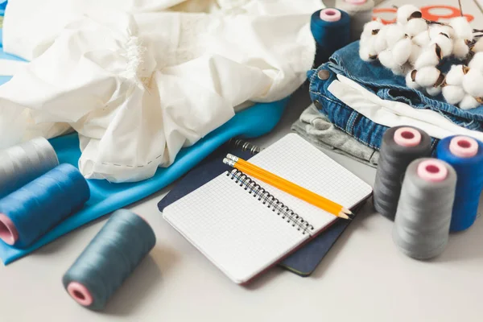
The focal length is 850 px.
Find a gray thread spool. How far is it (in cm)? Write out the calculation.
Pixel: (425, 208)
Endpoints: (416, 258), (434, 158)
Size in the image = √((434 − 416)² + (258 − 158)²) = 102 px
True size ≈ 11.4 cm
Distance = focal length × true size ÷ size in the image = 850 × 11.4 ÷ 102 = 95.0 cm
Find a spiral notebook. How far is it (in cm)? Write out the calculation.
Pixel: (264, 209)
Endpoints: (188, 240), (349, 172)
Size in the image = √((349 − 188)² + (240 − 172)²) = 175 px
True size ≈ 21.7 cm
Distance = focal length × true size ÷ size in the image = 850 × 21.7 ÷ 175 = 105.4 cm
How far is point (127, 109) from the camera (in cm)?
110.5
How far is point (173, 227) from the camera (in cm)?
106.3
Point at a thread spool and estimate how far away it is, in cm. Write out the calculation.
Pixel: (109, 259)
Endpoints: (75, 300), (142, 218)
Size in the image = √((142 − 75)² + (300 − 218)²) = 106 px
True size ≈ 12.1 cm
Distance = focal length × true size ÷ size in the image = 850 × 12.1 ÷ 106 = 97.0 cm
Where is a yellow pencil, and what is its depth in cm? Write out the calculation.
Pixel: (287, 187)
Endpoints: (224, 159), (348, 217)
Size in the image = √((348 − 224)² + (217 − 159)²) = 137 px
True size ≈ 17.3 cm
Distance = focal length × true size ÷ size in the image = 850 × 17.3 ÷ 137 = 107.3 cm
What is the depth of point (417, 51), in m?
1.098
